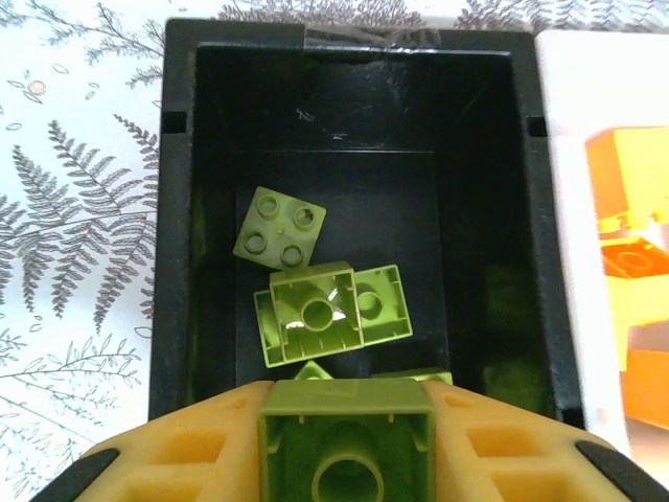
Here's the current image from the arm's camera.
Seen from the camera, the surface at (433, 225) lies at a depth of 20.0 cm.
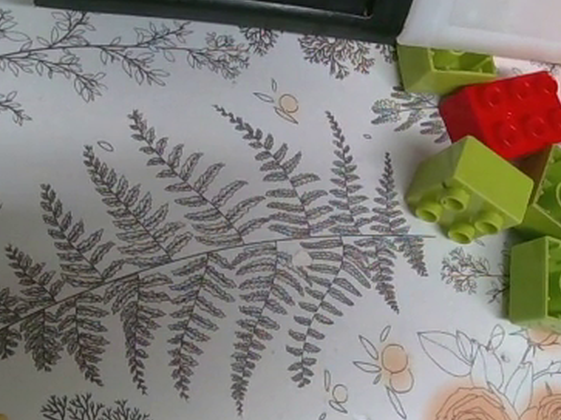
Seen from the camera, the surface at (96, 372) lies at a depth of 17.6 cm.
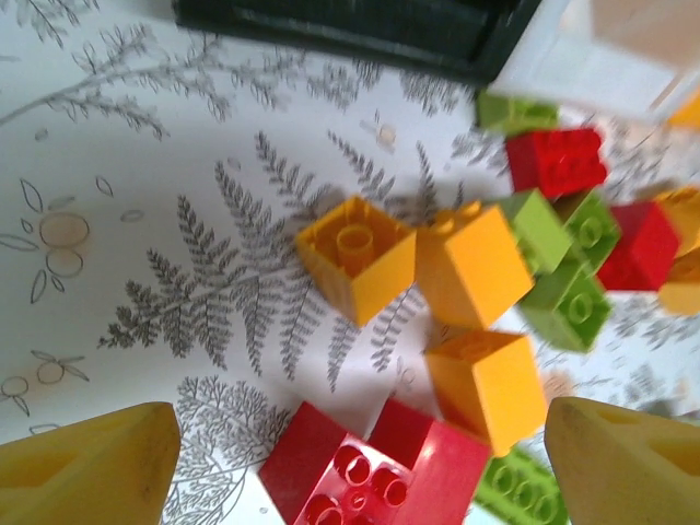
Seen from the camera, the surface at (146, 240) lies at a depth of 14.1 cm.
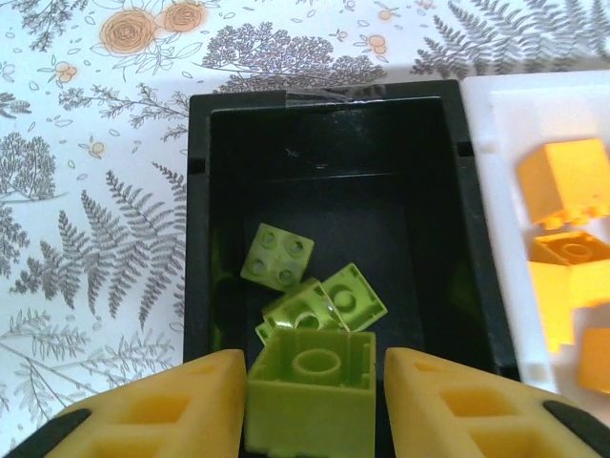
Seen from the camera, the surface at (6, 251) lies at a depth of 22.3 cm.
